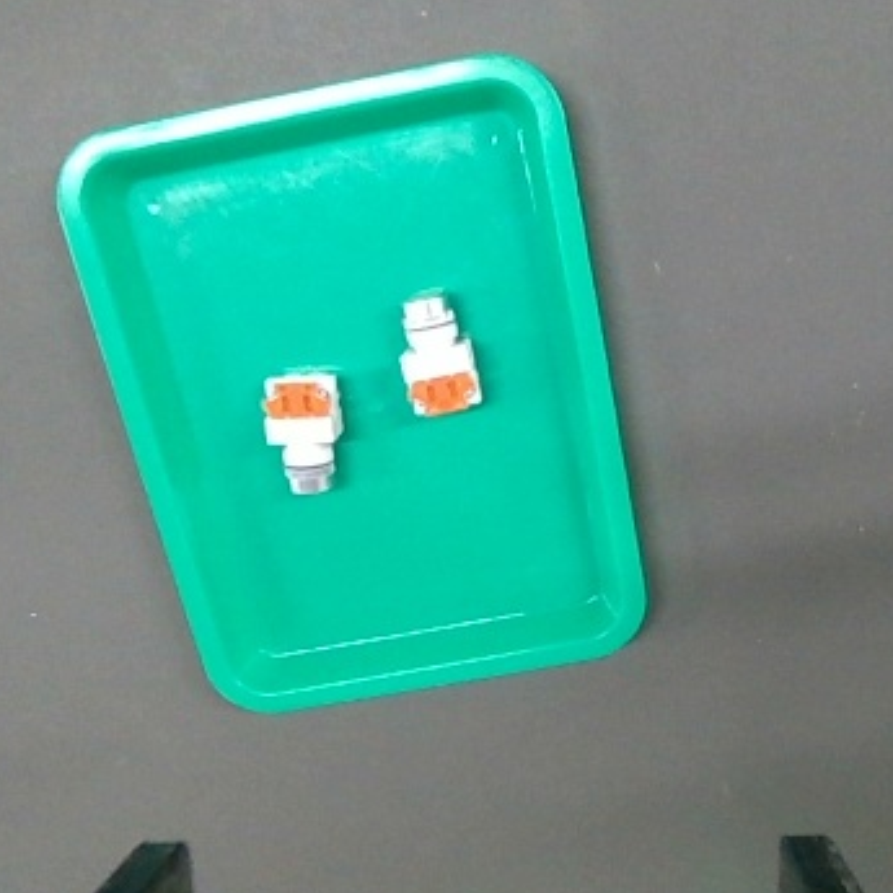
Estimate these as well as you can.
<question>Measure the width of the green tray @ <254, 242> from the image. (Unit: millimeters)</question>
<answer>264</answer>
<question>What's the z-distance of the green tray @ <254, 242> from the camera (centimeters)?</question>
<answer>54.5</answer>
